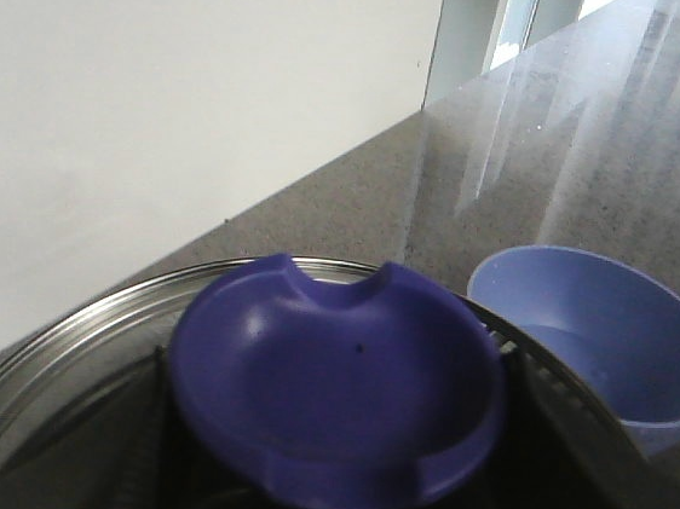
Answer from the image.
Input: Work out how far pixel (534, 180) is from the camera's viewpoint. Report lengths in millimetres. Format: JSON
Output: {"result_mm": 621}
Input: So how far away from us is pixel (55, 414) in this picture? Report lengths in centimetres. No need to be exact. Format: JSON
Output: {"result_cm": 15}
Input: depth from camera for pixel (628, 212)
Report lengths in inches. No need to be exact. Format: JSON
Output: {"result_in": 23}
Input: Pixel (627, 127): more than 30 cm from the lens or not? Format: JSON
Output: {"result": true}
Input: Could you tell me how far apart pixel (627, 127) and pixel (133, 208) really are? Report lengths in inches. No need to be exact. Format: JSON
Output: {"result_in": 25}
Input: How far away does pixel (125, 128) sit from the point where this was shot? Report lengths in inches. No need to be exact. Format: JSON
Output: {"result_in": 15}
